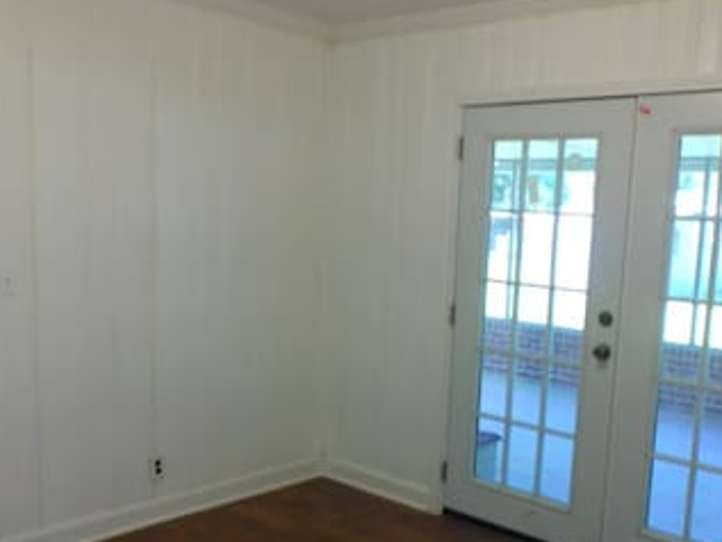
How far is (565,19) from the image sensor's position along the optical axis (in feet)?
11.9

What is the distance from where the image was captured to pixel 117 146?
373 cm

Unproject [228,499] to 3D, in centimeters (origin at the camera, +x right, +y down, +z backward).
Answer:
(-69, 120, -427)

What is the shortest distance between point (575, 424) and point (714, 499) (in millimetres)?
668

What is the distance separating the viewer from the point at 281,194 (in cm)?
443

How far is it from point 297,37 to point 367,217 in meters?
0.98

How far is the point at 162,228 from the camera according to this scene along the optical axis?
155 inches

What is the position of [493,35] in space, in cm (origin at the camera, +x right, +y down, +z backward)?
(61, -107, -388)

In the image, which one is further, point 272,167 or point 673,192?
point 272,167

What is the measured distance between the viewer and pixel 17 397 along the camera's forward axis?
3.47 metres

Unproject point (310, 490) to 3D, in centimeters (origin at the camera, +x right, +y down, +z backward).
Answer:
(-27, 121, -447)

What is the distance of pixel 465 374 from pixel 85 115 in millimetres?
2071

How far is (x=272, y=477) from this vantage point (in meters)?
4.49

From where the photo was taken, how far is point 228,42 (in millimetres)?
4115

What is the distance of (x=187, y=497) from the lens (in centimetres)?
409

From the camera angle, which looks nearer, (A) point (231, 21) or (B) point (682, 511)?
(B) point (682, 511)

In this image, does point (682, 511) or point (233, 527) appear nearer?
point (682, 511)

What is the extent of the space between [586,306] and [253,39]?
6.81 ft

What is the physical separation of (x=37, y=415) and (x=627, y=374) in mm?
2503

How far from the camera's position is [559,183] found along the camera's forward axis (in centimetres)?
366

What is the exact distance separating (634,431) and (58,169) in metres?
2.64
